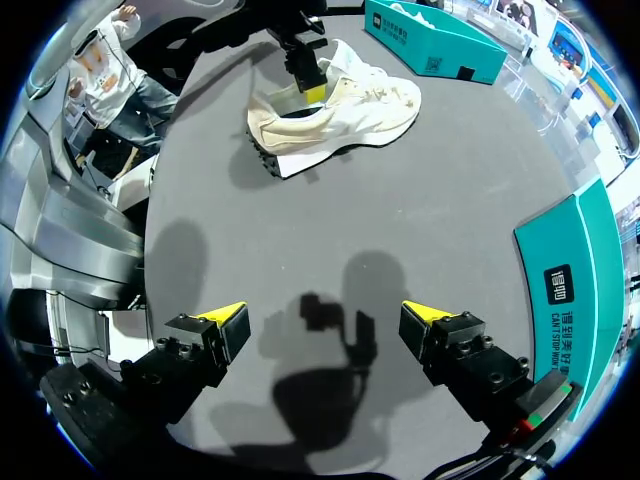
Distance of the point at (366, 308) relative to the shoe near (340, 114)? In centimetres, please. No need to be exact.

My estimate is 23 centimetres.

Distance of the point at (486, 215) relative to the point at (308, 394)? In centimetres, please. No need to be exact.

My estimate is 35 centimetres.

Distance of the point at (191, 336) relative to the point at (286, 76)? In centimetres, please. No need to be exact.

My estimate is 51 centimetres.

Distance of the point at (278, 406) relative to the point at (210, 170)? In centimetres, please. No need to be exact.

My estimate is 37 centimetres.

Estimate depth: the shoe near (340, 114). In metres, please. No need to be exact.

The shoe near (340, 114) sits about 0.23 metres away.

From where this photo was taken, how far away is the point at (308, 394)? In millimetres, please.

Its depth is about 202 millimetres.

